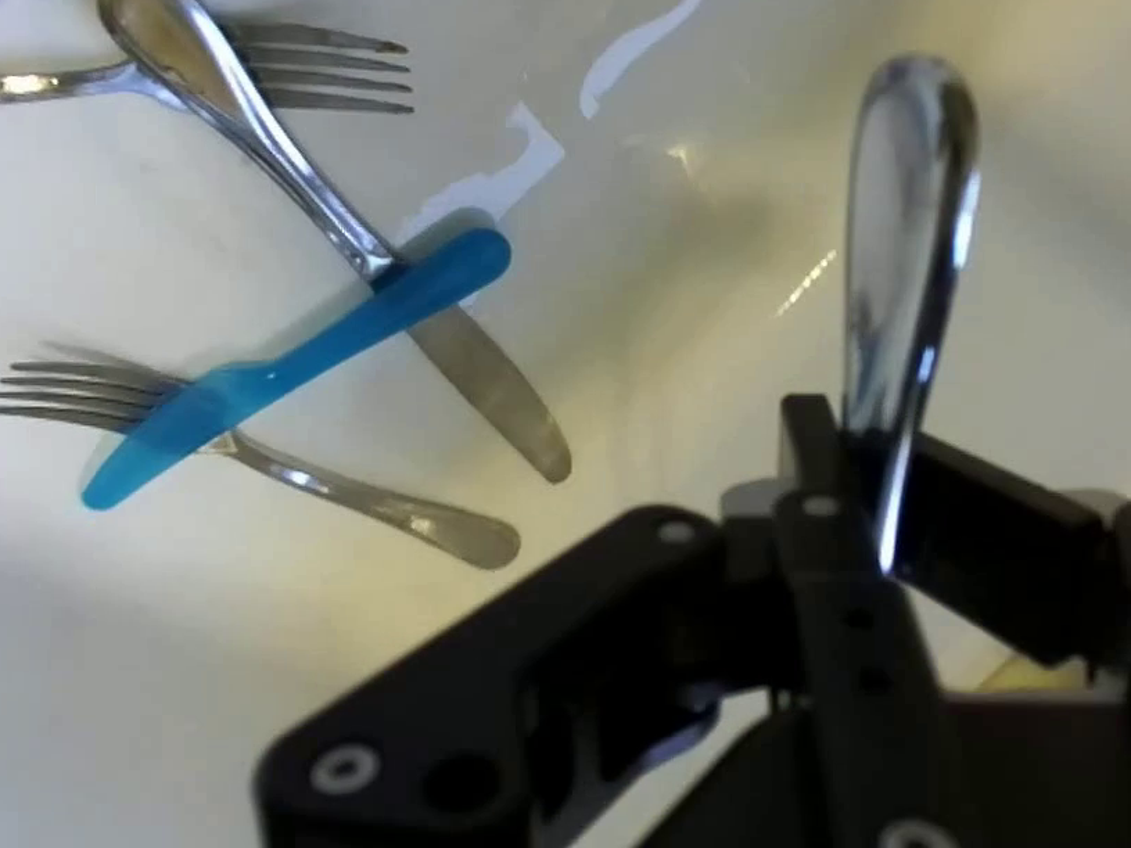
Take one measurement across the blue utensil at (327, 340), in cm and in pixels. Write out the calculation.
Actual span ~ 16.7 cm
Endpoints: (88, 482), (503, 237)
Span in pixels = sqrt((503 - 88)**2 + (482 - 237)**2) = 482 px
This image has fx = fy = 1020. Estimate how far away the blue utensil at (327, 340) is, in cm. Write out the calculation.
Distance from the camera = focal length * actual span / span in pixels = 1020 * 16.7 / 482 = 35.3 cm
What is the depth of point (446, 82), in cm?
33.4
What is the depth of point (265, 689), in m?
0.395
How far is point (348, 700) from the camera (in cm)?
9.2
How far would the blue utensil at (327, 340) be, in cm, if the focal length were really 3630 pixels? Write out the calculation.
Distance from the camera = focal length * actual span / span in pixels = 3630 * 16.7 / 482 = 125.8 cm
